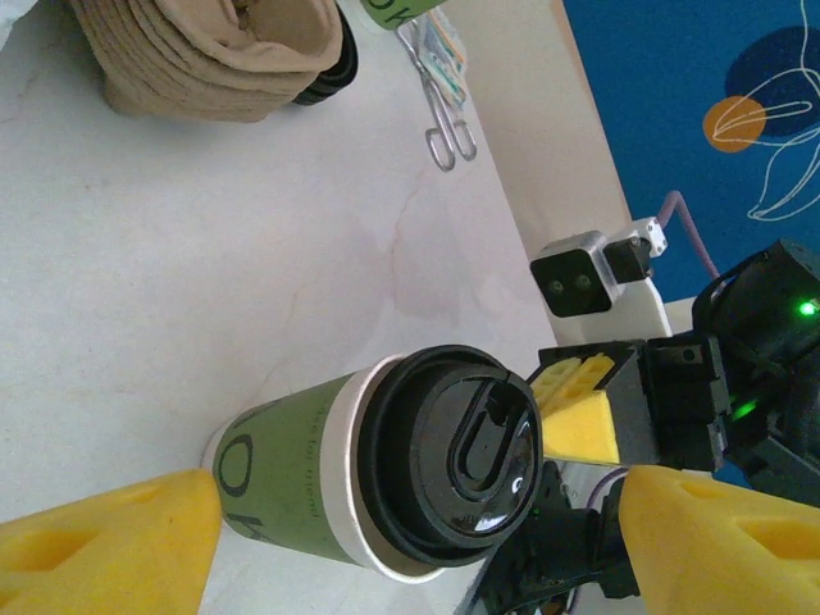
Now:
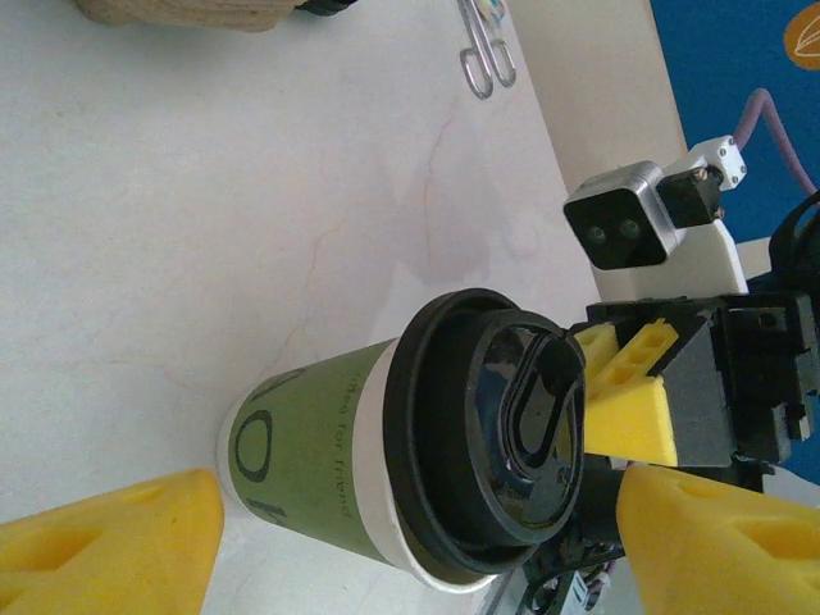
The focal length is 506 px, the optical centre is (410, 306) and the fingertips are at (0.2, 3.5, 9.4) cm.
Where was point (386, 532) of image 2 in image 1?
[348, 530]
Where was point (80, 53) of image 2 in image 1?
[106, 140]
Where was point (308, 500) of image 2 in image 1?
[281, 508]
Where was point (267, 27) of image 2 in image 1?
[259, 119]
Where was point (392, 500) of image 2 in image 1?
[353, 502]
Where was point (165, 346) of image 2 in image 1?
[162, 379]
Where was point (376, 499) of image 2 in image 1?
[340, 501]
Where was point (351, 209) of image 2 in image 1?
[326, 266]
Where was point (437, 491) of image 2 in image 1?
[393, 497]
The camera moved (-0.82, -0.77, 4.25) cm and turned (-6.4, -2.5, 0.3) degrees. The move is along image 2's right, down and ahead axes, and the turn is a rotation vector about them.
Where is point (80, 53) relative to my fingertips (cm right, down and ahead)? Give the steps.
In image 1: (106, 140)
Lens distortion: small
Without the rotation = (106, 140) rotated by (6.4, 2.5, -0.3) degrees = (122, 82)
Parallax in x = 122 - 80 = 42 px
Pixels from centre = 122 - 410 = -288 px
Depth = (focal length * move right - pixels from centre * move ahead) / parallax = (506 * (-0.82) - (-288) * 4.25) / 42 = (-414.92 - (-1224)) / 42 = 809.08 / 42 = 19.3 cm
Right of the camera: about -12.8 cm
Down from the camera: about -9.9 cm
Offset = (right, down, depth) - fingertips = (-12.8, -9.9, 19.3) - (0.2, 3.5, 9.4) = (-13.0, -13.4, 9.9) cm
Between the fingers? no
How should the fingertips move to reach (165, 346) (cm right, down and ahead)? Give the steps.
In image 1: (162, 379)
Lens distortion: small
Without the rotation = (162, 379) rotated by (6.4, 2.5, -0.3) degrees = (191, 322)
Parallax in x = 191 - 165 = 26 px
Pixels from centre = 191 - 410 = -219 px
Depth = (focal length * move right - pixels from centre * move ahead) / parallax = (506 * (-0.82) - (-219) * 4.25) / 26 = (-414.92 - (-930.75)) / 26 = 515.83 / 26 = 19.8 cm
Right of the camera = (x - centre x) * depth / focal length = (165 - 410) * 19.8 / 506 = -9.6 cm
Down from the camera = (y - centre y) * depth / focal length = (346 - 306) * 19.8 / 506 = 1.6 cm
Offset = (right, down, depth) - fingertips = (-9.6, 1.6, 19.8) - (0.2, 3.5, 9.4) = (-9.8, -1.9, 10.4) cm
Between the fingers? no
